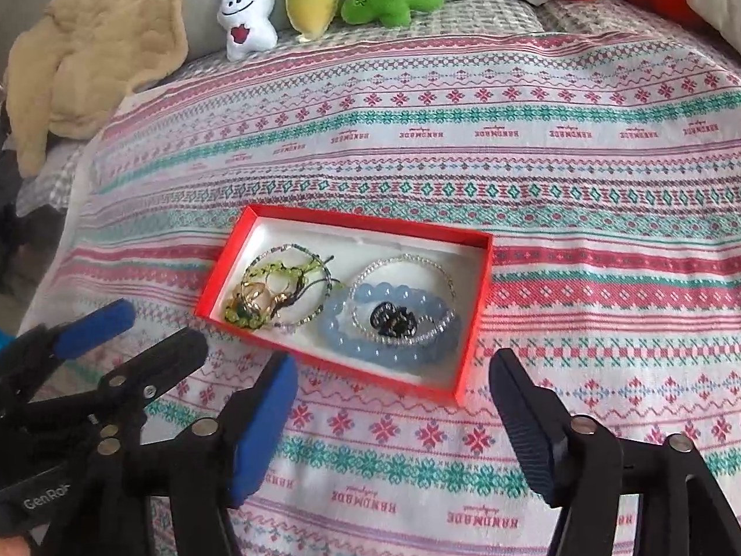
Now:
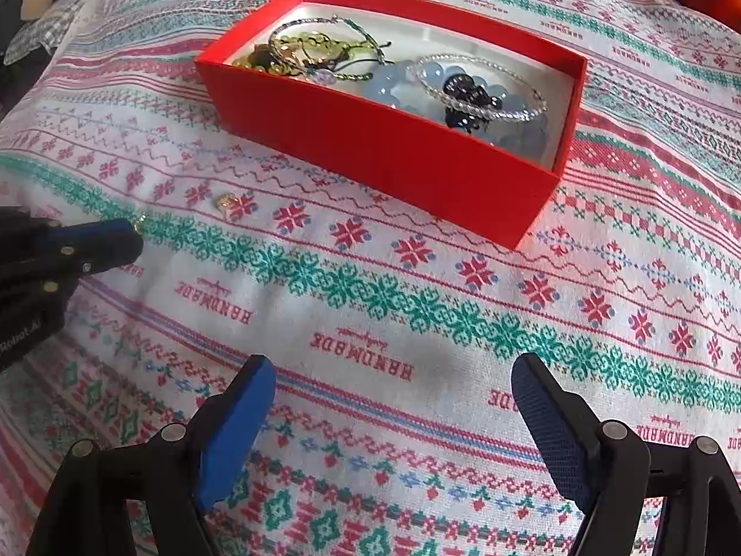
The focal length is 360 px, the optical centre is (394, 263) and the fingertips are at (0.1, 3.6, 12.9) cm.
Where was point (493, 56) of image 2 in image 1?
[415, 250]
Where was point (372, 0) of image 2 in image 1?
[311, 215]
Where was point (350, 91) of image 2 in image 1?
[308, 337]
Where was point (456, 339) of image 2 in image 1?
[420, 485]
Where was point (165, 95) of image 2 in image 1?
[181, 306]
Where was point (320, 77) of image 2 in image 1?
[283, 327]
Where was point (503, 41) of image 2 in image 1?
[421, 233]
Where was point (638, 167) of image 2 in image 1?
[571, 292]
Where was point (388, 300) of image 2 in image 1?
[372, 466]
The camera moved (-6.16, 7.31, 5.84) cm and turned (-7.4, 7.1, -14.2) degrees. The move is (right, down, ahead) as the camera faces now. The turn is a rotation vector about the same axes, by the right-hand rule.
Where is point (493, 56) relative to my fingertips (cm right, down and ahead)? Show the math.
Match in image 1: (415, 250)
Lens distortion: too large to triangulate
Depth ≈ 16.0 cm
Right of the camera ≈ 5.2 cm
Down from the camera ≈ -10.8 cm
From the fingertips = (right, down, depth) − fingertips = (5.2, -10.8, 16.0) − (0.1, 3.6, 12.9) = (5.1, -14.4, 3.1) cm
Is that point where the fingertips would close? no
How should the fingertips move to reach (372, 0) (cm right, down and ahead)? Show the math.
Match in image 1: (311, 215)
Lens distortion: too large to triangulate
Depth ≈ 16.9 cm
Right of the camera ≈ -1.3 cm
Down from the camera ≈ -15.4 cm
From the fingertips = (right, down, depth) − fingertips = (-1.3, -15.4, 16.9) − (0.1, 3.6, 12.9) = (-1.4, -19.0, 4.0) cm
Is that point where the fingertips would close? no
